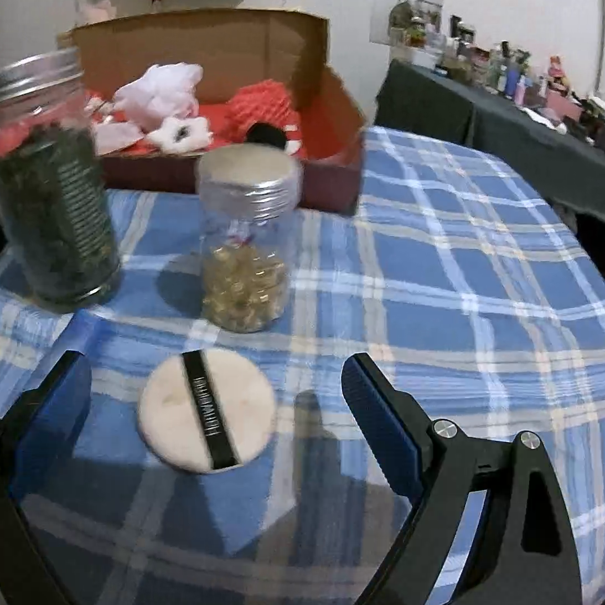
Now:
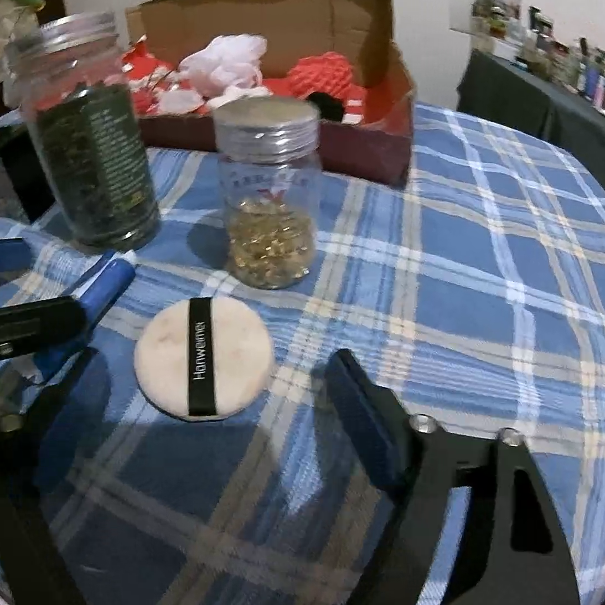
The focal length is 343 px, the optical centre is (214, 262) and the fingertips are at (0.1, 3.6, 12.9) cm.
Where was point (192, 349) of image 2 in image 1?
[199, 406]
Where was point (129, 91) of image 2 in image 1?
[93, 138]
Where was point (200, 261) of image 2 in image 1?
[175, 311]
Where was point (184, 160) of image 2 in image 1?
[136, 201]
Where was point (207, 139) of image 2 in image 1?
[162, 181]
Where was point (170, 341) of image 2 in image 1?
[173, 400]
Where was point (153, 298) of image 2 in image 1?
[138, 356]
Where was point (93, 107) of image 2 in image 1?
[61, 158]
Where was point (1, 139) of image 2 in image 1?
out of view
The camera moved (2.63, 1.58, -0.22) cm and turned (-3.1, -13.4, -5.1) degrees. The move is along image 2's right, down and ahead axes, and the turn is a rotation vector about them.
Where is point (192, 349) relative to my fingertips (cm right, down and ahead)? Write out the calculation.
Same point in image 1: (199, 406)
Lens distortion: small
Without the rotation = (199, 406) rotated by (3.1, 13.4, 5.1) degrees = (267, 388)
Parallax in x = 267 - 192 = 75 px
Pixels from centre = 267 - 214 = 53 px
Depth = (focal length * move right - pixels from centre * move ahead) / parallax = (343 * 2.63 - 53 * (-0.22)) / 75 = (902.09 - (-11.66)) / 75 = 913.75 / 75 = 12.2 cm
Right of the camera = (x - centre x) * depth / focal length = (192 - 214) * 12.2 / 343 = -0.8 cm
Down from the camera = (y - centre y) * depth / focal length = (349 - 262) * 12.2 / 343 = 3.1 cm
From the fingertips = (right, down, depth) - fingertips = (-0.8, 3.1, 12.2) - (0.1, 3.6, 12.9) = (-0.9, -0.5, -0.7) cm
Between the fingers? yes
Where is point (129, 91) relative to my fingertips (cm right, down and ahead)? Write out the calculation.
Same point in image 1: (93, 138)
Lens distortion: significant, but it mostly cancels in the depth
Without the rotation = (93, 138) rotated by (3.1, 13.4, 5.1) degrees = (188, 117)
Parallax in x = 188 - 129 = 59 px
Pixels from centre = 188 - 214 = -26 px
Depth = (focal length * move right - pixels from centre * move ahead) / parallax = (343 * 2.63 - (-26) * (-0.22)) / 59 = (902.09 - 5.72) / 59 = 896.37 / 59 = 15.2 cm
Right of the camera ≈ -4.2 cm
Down from the camera ≈ -8.5 cm
From the fingertips = (right, down, depth) - fingertips = (-4.2, -8.5, 15.2) - (0.1, 3.6, 12.9) = (-4.3, -12.1, 2.3) cm
Between the fingers? no
